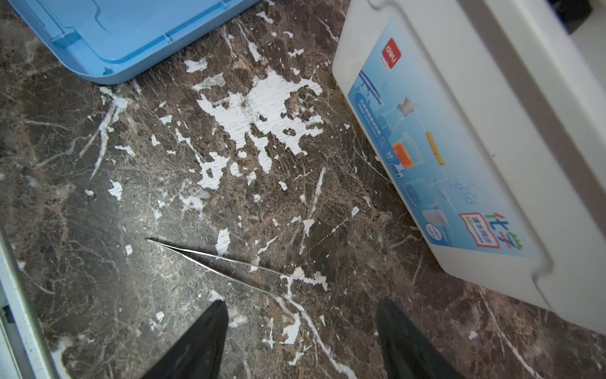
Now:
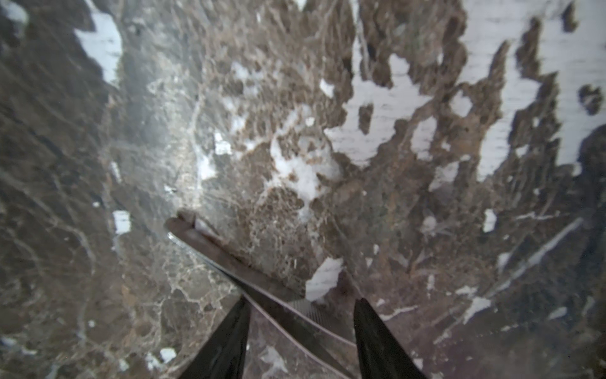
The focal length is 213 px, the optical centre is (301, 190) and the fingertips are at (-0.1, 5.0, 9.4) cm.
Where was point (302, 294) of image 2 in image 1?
[216, 253]
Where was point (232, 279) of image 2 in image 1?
[176, 250]
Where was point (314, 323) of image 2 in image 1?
[230, 260]
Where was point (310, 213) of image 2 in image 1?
[204, 214]
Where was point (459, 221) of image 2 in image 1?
[269, 191]
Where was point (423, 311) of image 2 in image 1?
[281, 238]
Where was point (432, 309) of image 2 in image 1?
[285, 235]
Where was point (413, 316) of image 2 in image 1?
[278, 243]
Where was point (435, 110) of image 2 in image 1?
[233, 160]
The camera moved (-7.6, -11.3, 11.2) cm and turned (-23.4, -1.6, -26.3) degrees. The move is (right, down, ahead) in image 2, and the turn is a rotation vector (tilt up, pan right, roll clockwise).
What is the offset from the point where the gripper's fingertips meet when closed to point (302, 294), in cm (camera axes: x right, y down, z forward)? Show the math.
In image 1: (216, 253)
Lens distortion: small
Without the rotation = (216, 253) rotated by (23.4, 1.6, 26.3) degrees = (223, 125)
Disparity in y = 125 - 294 = -169 px
Pixels from centre = 125 - 190 = -65 px
Depth = (focal length · move down - pixels from centre · move ahead) / disparity = (213 · (-11.3) - (-65) · 11.2) / (-169) = (-2406.9 - (-728)) / (-169) = -1678.9 / (-169) = 9.9 cm
Right of the camera ≈ 0.1 cm
Down from the camera ≈ 4.6 cm
From the fingertips = (right, down, depth) - fingertips = (0.1, 4.6, 9.9) - (-0.1, 5.0, 9.4) = (0.2, -0.4, 0.5) cm
Between the fingers? maybe
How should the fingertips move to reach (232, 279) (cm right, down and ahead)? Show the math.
In image 1: (176, 250)
Lens distortion: small
Without the rotation = (176, 250) rotated by (23.4, 1.6, 26.3) degrees = (187, 103)
Disparity in y = 103 - 279 = -176 px
Pixels from centre = 103 - 190 = -87 px
Depth = (focal length · move down - pixels from centre · move ahead) / disparity = (213 · (-11.3) - (-87) · 11.2) / (-176) = (-2406.9 - (-974.4)) / (-176) = -1432.5 / (-176) = 8.1 cm
Right of the camera ≈ -2.6 cm
Down from the camera ≈ 3.2 cm
From the fingertips = (right, down, depth) - fingertips = (-2.6, 3.2, 8.1) - (-0.1, 5.0, 9.4) = (-2.5, -1.8, -1.3) cm
Between the fingers? no
